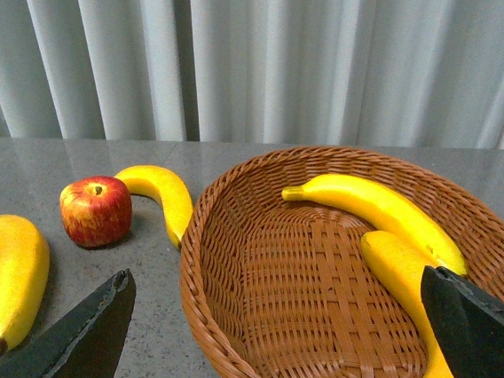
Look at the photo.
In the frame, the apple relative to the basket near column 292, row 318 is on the left.
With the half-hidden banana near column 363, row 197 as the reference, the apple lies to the left in the picture.
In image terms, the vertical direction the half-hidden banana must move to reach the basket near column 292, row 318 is down.
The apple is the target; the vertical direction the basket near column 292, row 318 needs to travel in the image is up.
